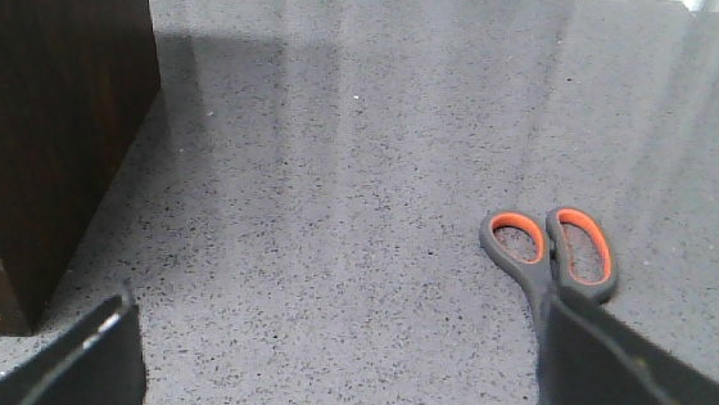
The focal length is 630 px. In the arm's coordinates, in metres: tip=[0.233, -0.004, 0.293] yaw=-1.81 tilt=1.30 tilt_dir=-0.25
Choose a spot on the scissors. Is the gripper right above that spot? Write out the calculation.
Scissors: pixel (546, 262)
Spot straight below the gripper: below the image
Offset right in the image ≈ 0.121 m
Offset up in the image ≈ 0.183 m
Image right, in the arm's axes = (cos(yaw), sin(yaw)) = (cos(-1.81), sin(-1.81)) = (-0.237, -0.972)
Image up, in the arm's axes = (-sin(yaw), cos(yaw)) = (0.972, -0.237)
Move = offset right × image right + offset up × image up = 0.121 × (-0.237, -0.972) + 0.183 × (0.972, -0.237) = (0.149, -0.161) m
Target = tip + move = (0.233, -0.004) + (0.149, -0.161) = (0.382, -0.165) m
Distance to move = √(0.149² + (-0.161)²) = 0.219 m
Lined up (within 0.02 m)? 0.219 ≥ 0.02, so no
